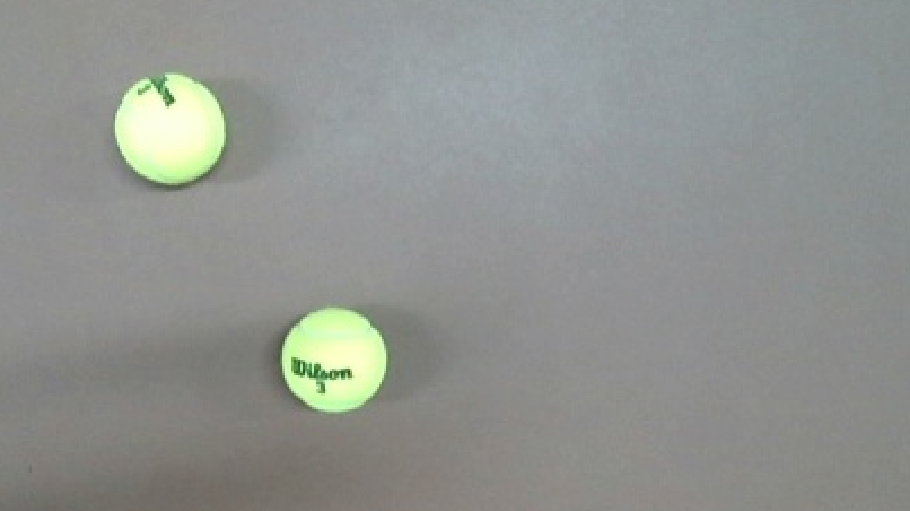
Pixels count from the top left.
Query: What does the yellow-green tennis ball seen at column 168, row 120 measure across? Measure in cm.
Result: 6.6 centimeters
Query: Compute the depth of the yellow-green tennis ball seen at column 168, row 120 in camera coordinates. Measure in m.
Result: 0.524 meters
